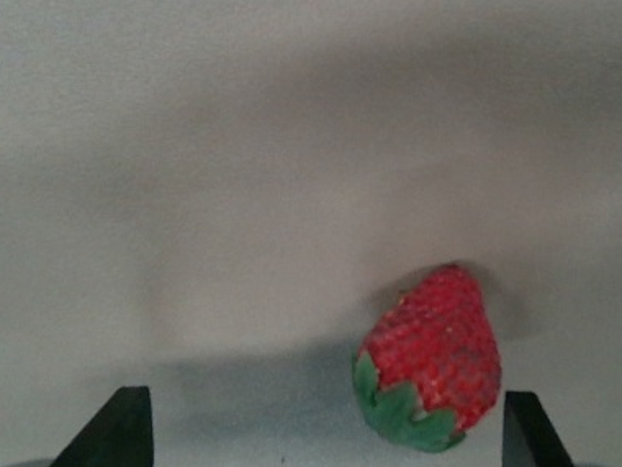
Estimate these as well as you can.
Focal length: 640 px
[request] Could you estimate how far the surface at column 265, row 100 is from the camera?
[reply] I'd say 13.3 cm.
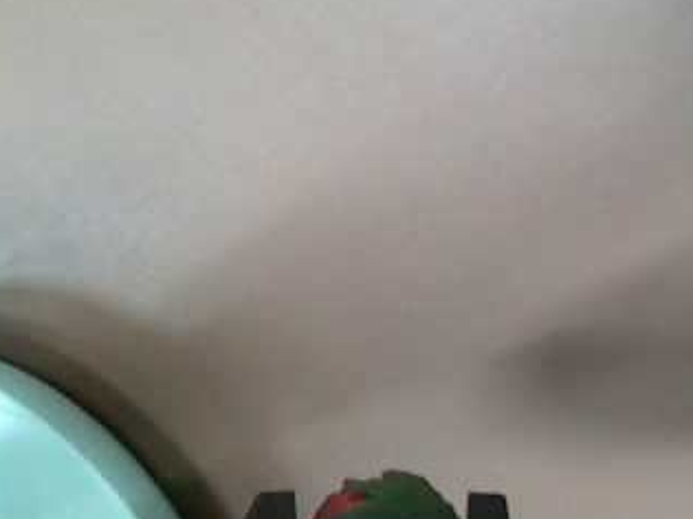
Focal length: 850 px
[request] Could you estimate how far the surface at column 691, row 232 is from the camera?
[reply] I'd say 17.8 cm.
